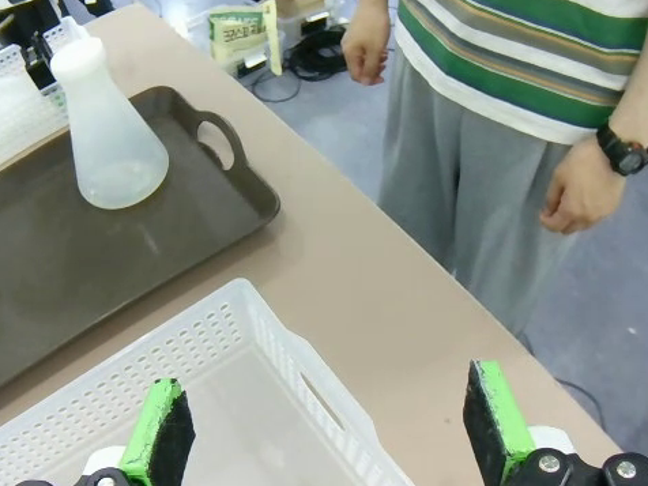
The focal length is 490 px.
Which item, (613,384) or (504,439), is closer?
(504,439)

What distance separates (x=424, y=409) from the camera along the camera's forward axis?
36.7 cm

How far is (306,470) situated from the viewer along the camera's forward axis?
34.0 cm

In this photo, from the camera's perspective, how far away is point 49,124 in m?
0.577

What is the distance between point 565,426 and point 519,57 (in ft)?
1.206

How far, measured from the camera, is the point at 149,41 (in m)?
0.720

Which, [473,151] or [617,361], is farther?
[617,361]

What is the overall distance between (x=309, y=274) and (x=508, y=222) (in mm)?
336

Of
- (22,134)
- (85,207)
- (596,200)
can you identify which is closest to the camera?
(596,200)

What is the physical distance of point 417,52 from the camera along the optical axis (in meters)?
0.598

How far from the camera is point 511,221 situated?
640 mm

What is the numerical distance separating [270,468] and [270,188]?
0.256m

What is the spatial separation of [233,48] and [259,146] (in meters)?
1.539

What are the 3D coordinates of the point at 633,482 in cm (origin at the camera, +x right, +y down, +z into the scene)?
(5.9, 4.4, 7.2)

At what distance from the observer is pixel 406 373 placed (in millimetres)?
385

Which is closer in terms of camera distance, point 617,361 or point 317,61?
point 617,361

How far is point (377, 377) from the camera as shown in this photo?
0.384 m

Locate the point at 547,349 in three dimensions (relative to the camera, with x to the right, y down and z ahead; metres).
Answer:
(0.627, 0.290, 1.261)

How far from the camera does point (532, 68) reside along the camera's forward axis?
0.472 m

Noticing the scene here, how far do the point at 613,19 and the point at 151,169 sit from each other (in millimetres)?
493

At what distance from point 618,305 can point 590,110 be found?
1.101 meters

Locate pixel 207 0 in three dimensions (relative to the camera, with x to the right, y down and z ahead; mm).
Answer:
(-675, -1428, 2610)

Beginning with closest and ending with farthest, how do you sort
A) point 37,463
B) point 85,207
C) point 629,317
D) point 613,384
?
1. point 37,463
2. point 85,207
3. point 613,384
4. point 629,317
